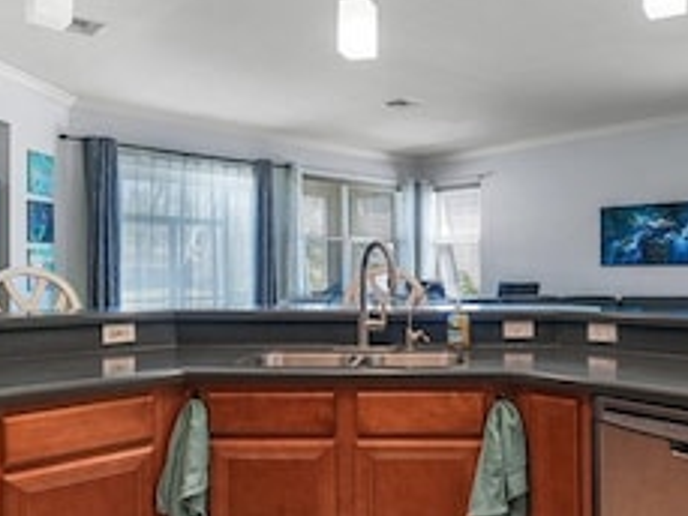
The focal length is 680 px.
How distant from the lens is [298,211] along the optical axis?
7.11 metres

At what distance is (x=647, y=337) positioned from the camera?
2.29 metres

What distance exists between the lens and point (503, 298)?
23.4ft

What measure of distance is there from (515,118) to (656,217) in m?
1.63

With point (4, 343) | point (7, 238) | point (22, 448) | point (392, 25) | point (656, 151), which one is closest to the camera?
point (22, 448)

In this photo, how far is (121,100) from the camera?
5838 millimetres

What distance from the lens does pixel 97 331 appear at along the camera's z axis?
2628 mm

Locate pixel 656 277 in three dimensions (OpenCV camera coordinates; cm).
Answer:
(304, 19, 611)

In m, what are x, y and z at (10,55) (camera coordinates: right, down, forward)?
(-2.08, -1.30, 4.76)

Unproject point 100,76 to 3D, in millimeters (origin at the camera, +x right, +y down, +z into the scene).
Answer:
(-1662, -1284, 5160)

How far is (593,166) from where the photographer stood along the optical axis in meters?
6.63

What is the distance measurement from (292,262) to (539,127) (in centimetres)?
281

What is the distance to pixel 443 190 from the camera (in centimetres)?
822

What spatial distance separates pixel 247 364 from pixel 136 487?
48 centimetres

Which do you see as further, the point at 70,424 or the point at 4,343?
the point at 4,343

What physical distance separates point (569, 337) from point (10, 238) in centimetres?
412

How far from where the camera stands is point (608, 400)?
171 centimetres

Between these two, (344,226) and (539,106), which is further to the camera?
(344,226)

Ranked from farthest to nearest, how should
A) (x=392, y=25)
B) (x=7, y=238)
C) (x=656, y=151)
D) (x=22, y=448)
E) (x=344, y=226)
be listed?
(x=344, y=226) > (x=656, y=151) > (x=7, y=238) > (x=392, y=25) > (x=22, y=448)

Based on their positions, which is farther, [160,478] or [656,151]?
[656,151]

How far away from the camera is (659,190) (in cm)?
607

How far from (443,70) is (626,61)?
1.25 meters

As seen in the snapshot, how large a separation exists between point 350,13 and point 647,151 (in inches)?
195
